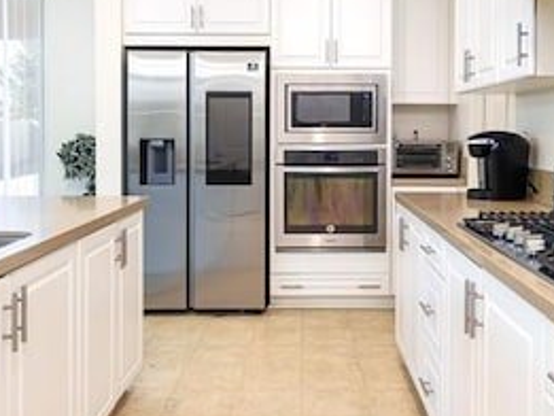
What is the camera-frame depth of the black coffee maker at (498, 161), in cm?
296.7
